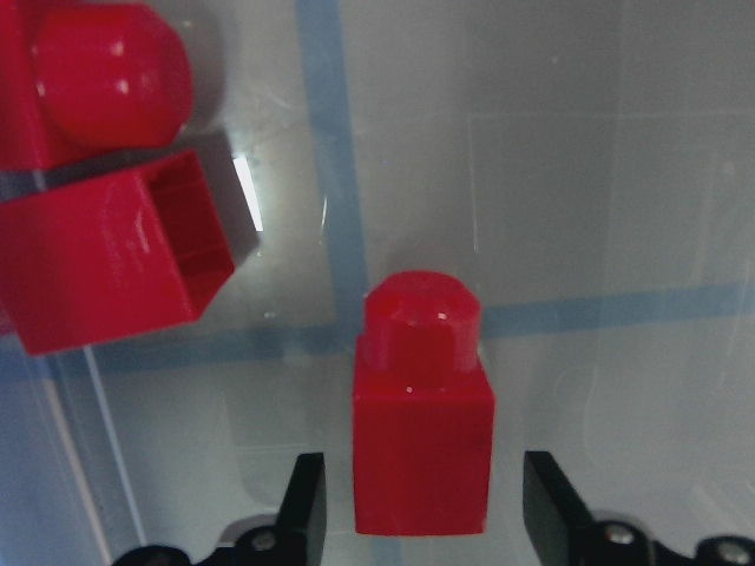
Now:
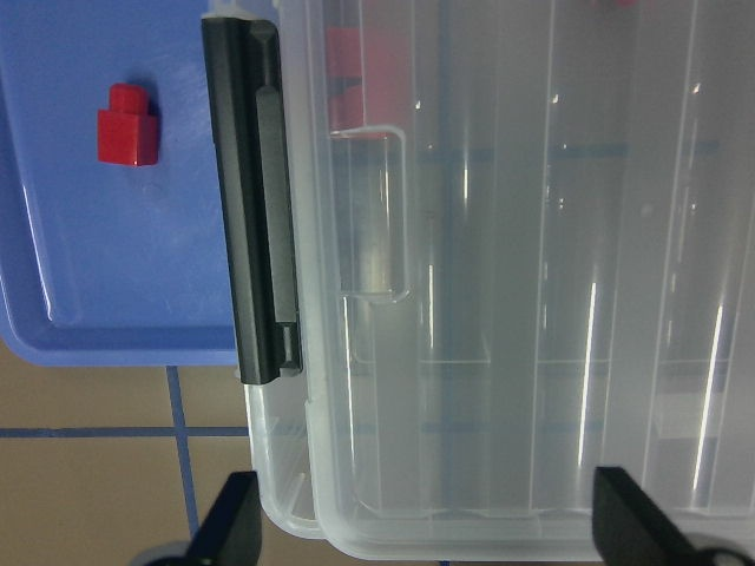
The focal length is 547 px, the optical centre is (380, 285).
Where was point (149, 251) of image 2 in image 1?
out of view
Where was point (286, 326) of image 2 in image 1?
out of view
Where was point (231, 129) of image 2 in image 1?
out of view
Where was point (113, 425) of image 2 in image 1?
out of view
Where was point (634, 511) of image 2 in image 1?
on the gripper
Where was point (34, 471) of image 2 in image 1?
out of view
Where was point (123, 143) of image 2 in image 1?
out of view
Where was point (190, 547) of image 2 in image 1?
on the gripper
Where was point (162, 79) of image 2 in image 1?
out of view
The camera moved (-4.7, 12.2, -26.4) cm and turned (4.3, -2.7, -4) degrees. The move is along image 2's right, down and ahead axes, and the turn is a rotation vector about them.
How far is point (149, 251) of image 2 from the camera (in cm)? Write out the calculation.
Match in image 1: out of view, so can't triangulate
Estimated depth ≈ 43.9 cm
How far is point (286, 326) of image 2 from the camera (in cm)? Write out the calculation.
Match in image 1: out of view, so can't triangulate
Estimated depth ≈ 27.6 cm
